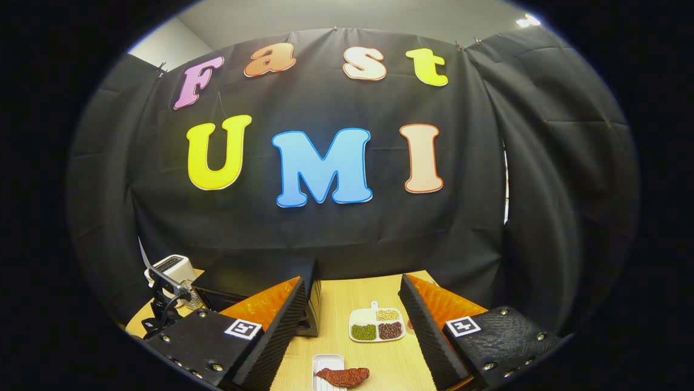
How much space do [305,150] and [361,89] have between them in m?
0.345

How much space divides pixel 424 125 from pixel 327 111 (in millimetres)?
378

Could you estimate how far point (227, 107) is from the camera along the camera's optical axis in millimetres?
596

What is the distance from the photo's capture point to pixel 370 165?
67.7cm

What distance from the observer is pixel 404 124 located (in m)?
0.671

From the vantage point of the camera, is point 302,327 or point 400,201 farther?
point 400,201

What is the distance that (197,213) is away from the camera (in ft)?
2.038

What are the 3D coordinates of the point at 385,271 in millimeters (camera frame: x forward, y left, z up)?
(724, -155, -350)

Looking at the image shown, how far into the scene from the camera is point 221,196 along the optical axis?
638 mm

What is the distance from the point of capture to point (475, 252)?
69.2cm

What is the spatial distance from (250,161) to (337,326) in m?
0.692

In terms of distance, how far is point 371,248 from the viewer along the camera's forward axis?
27.91 inches

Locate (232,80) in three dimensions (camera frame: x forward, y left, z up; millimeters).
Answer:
(578, 493, 565)

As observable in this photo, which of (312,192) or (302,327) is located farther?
(312,192)

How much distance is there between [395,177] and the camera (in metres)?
0.687

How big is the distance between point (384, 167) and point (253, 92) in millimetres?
621

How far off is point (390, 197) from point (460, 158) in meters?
0.365

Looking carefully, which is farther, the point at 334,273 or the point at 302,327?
the point at 334,273

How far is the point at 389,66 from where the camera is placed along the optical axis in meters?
0.641

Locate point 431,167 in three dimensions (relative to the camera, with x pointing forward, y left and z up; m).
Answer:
(0.691, -0.324, 0.125)

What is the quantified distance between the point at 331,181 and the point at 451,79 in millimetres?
790
